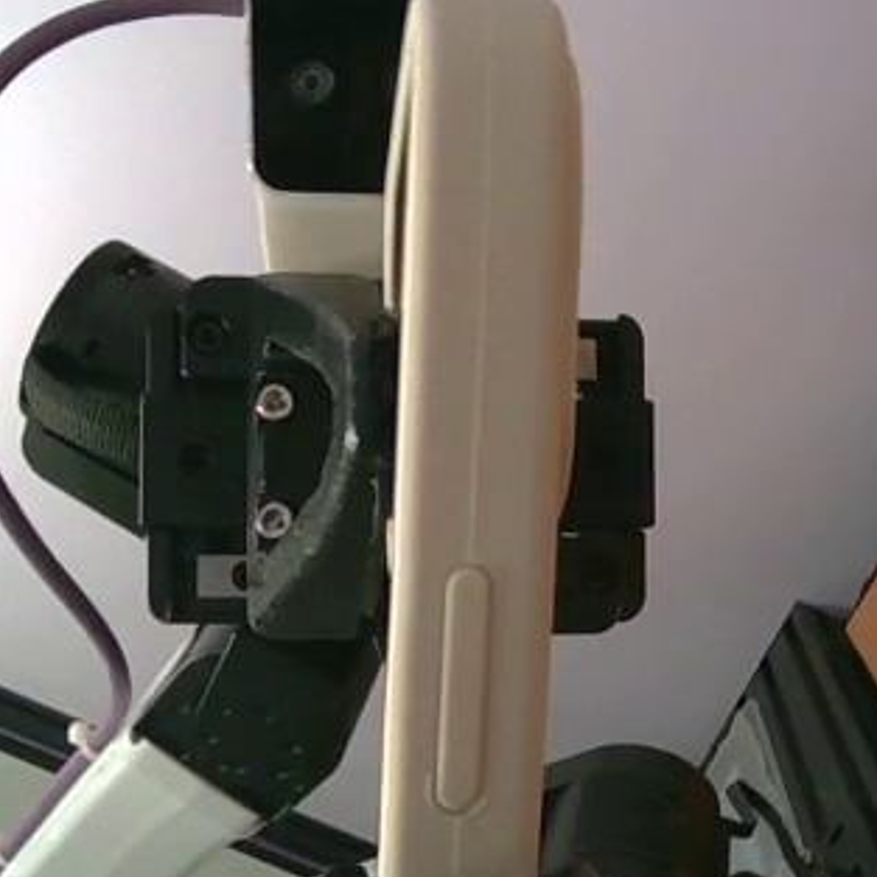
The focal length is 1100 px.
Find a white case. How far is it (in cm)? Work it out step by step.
Pixel: (486, 147)
Edges: (392, 596), (552, 597)
Apparent size = √((552 − 392)² + (597 − 596)²) = 160 px
Actual size ≈ 1.1 cm
Depth = focal length × actual size / apparent size = 1100 × 1.1 / 160 = 7.6 cm
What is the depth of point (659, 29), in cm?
57.3
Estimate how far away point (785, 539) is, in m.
0.655
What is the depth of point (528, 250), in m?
0.077
